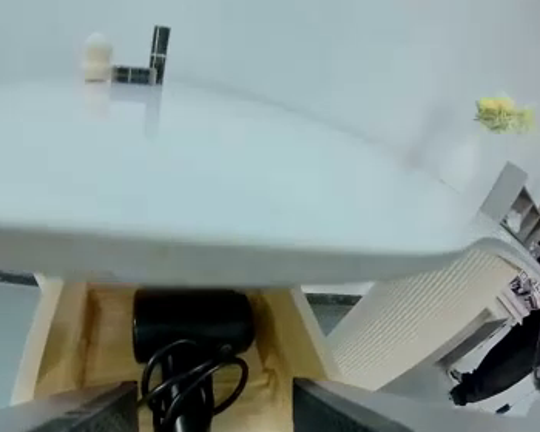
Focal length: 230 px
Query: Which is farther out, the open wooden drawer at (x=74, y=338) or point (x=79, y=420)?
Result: The open wooden drawer at (x=74, y=338)
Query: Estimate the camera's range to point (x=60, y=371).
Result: About 0.097 meters
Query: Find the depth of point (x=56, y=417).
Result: About 0.025 meters
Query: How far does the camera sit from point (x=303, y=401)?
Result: About 0.055 meters
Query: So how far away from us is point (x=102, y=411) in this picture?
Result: About 0.035 meters
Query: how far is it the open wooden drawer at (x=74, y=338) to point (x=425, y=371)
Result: About 1.511 meters
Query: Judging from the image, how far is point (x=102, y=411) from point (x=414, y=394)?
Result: About 1.354 meters
